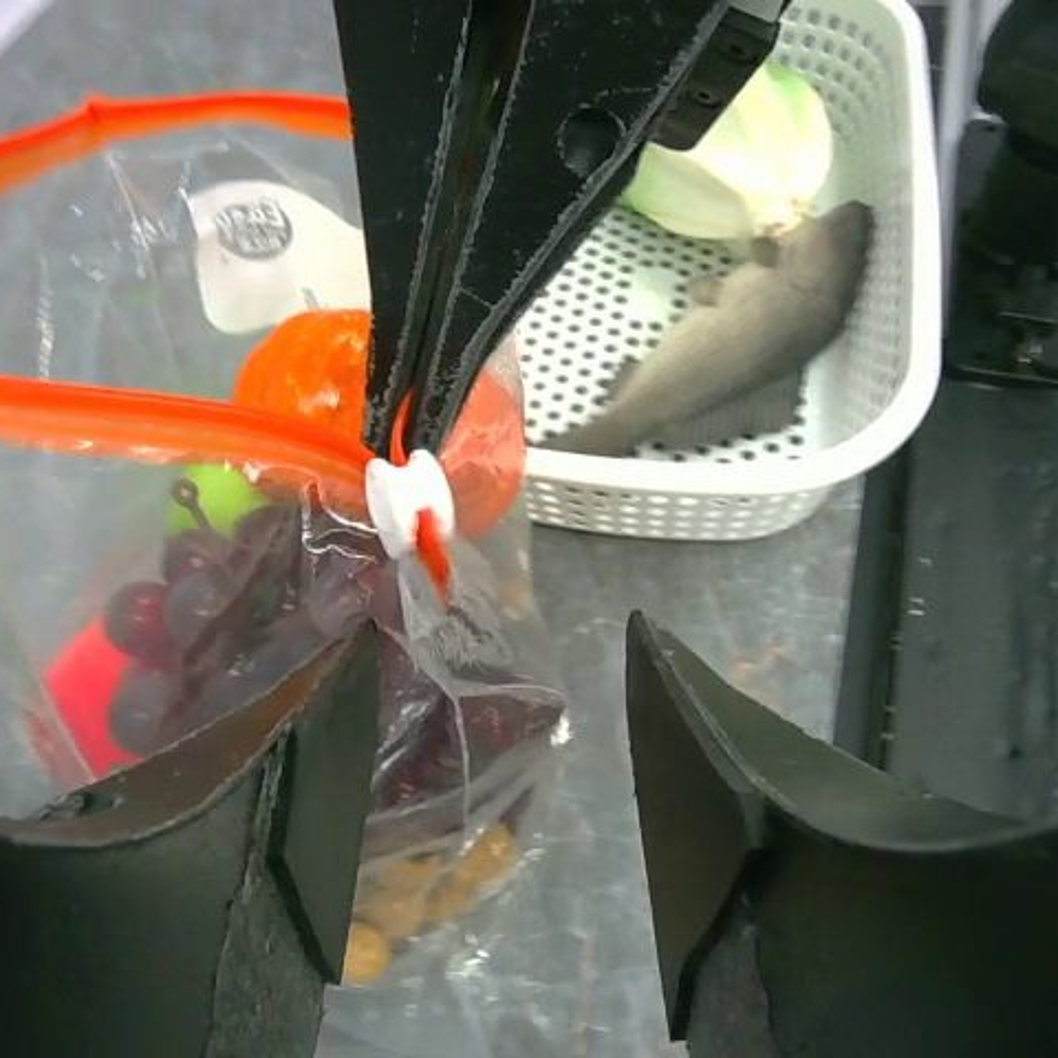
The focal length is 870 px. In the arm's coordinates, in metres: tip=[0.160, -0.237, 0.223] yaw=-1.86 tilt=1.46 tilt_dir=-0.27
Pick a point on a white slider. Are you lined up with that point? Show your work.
White slider: pixel (406, 490)
Spot straight below the gripper: (592, 887)
Gap right in the image ≈ -0.011 m
Gap up in the image ≈ 0.016 m
Image right, in the arm's axes = (cos(yaw), sin(yaw)) = (cos(-1.86), sin(-1.86)) = (-0.285, -0.958)
Image up, in the arm's axes = (-sin(yaw), cos(yaw)) = (0.958, -0.285)
Move = gap right × image right + gap up × image up = -0.011 × (-0.285, -0.958) + 0.016 × (0.958, -0.285) = (0.018, 0.006) m
Goal = tip + move = (0.160, -0.237) + (0.018, 0.006) = (0.178, -0.231) m
Distance to move = √(0.018² + 0.006²) = 0.019 m
Lined up (within 0.02 m)? 0.019 < 0.02, so yes
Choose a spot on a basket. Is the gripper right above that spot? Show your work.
Basket: pixel (609, 307)
Spot straight below the gripper: (592, 887)
Gap right in the image ≈ 0.026 m
Gap up in the image ≈ 0.292 m
Image right, in the arm's axes = (cos(yaw), sin(yaw)) = (cos(-1.86), sin(-1.86)) = (-0.285, -0.958)
Image up, in the arm's axes = (-sin(yaw), cos(yaw)) = (0.958, -0.285)
Move = gap right × image right + gap up × image up = 0.026 × (-0.285, -0.958) + 0.292 × (0.958, -0.285) = (0.272, -0.108) m
Goal = tip + move = (0.160, -0.237) + (0.272, -0.108) = (0.432, -0.345) m
Distance to move = √(0.272² + (-0.108)²) = 0.293 m
Lined up (within 0.02 m)? 0.293 ≥ 0.02, so no
